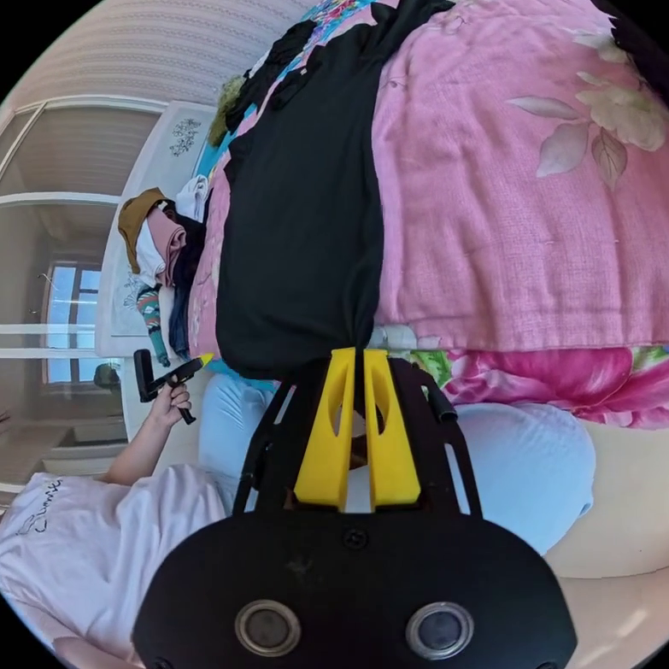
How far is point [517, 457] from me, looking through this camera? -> around 10.9 centimeters
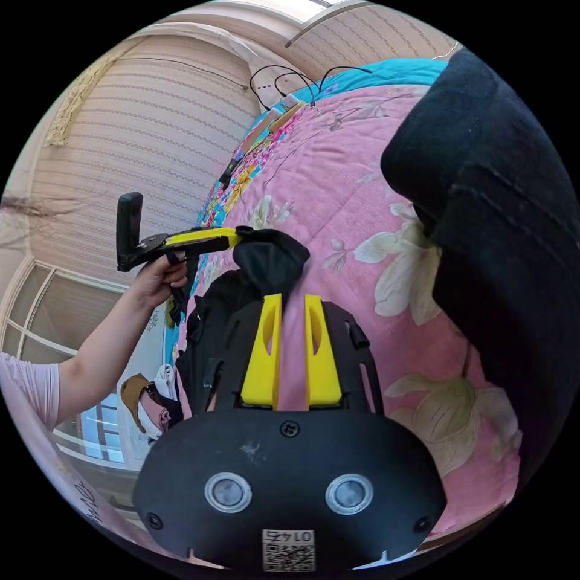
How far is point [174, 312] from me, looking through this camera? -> around 82.6 centimeters
